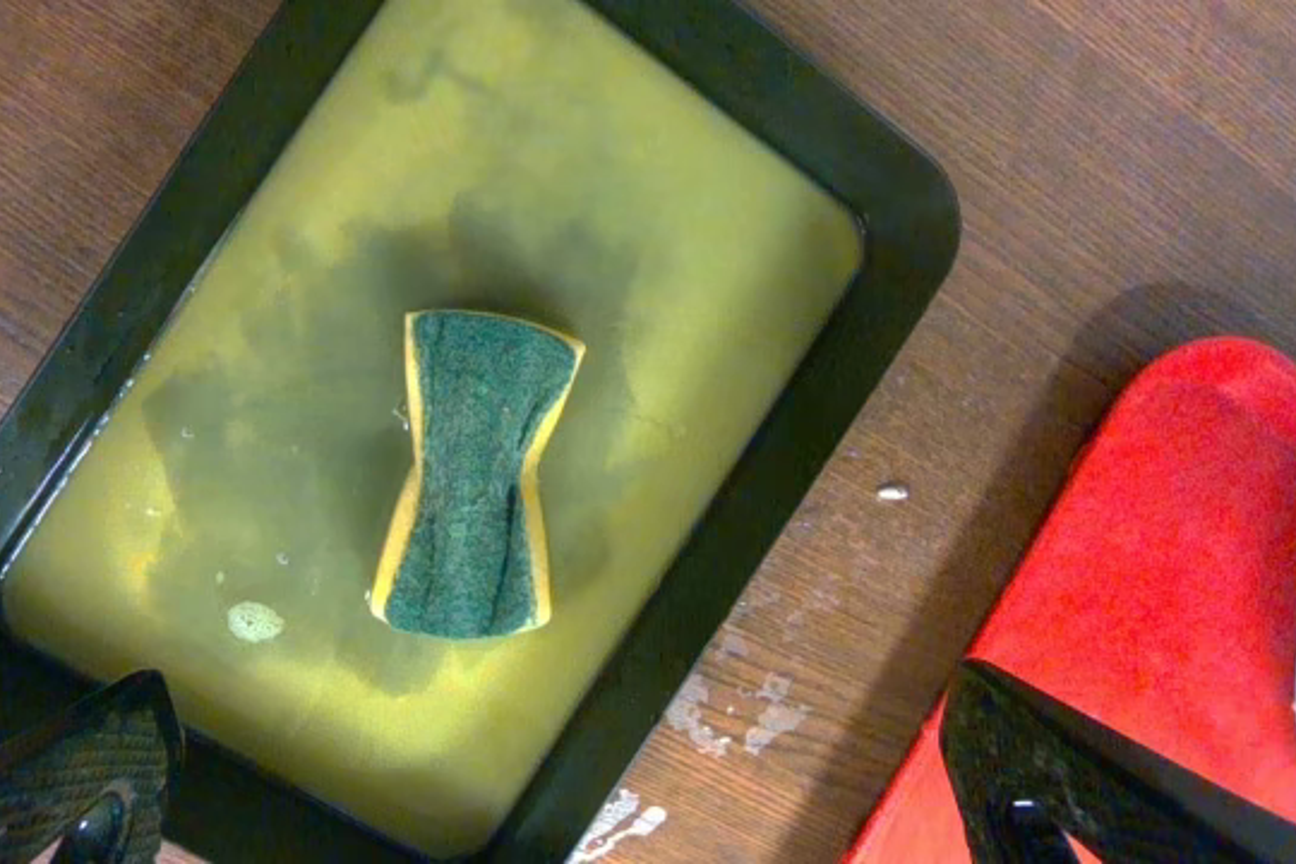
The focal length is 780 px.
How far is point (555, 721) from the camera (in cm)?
25.6
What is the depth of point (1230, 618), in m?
0.30
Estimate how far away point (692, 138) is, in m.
0.25
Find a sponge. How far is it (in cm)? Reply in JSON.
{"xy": [459, 589], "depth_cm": 21.6}
